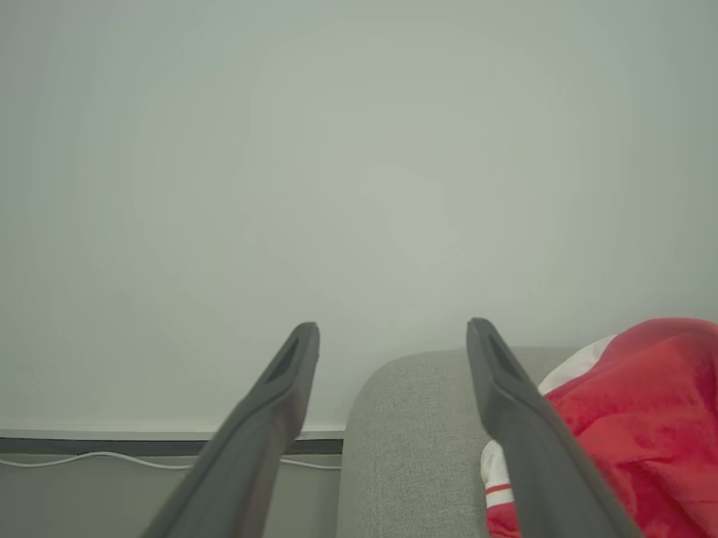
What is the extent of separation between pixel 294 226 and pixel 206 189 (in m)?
0.128

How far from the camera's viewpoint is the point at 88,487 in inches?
26.55

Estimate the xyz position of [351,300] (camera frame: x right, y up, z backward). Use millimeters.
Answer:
(-12, -51, -602)

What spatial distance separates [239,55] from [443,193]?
0.307 m

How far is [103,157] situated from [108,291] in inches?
8.24

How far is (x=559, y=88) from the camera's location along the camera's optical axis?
463mm

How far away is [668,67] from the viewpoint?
44.3cm

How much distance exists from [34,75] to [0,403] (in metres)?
0.612

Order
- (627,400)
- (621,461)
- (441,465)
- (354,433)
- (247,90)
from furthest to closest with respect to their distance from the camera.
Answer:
(247,90) > (354,433) > (441,465) > (627,400) > (621,461)

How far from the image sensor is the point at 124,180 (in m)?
0.536

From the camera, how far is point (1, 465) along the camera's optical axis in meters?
0.718

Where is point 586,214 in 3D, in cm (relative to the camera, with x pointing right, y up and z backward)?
(33.7, 8.2, -52.6)

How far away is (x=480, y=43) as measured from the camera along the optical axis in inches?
17.73

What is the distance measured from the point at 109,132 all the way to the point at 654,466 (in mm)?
651

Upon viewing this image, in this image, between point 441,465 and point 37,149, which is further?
point 37,149

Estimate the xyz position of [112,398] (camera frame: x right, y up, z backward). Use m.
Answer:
(-0.461, -0.243, -0.697)

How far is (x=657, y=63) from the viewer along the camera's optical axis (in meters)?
0.442

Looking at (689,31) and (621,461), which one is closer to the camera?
(621,461)

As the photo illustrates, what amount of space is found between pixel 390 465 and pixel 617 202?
0.489 meters

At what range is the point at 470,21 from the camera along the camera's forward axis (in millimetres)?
442

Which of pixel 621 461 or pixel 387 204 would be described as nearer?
pixel 621 461

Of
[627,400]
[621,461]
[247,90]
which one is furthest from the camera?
[247,90]

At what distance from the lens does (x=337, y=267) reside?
1.900ft
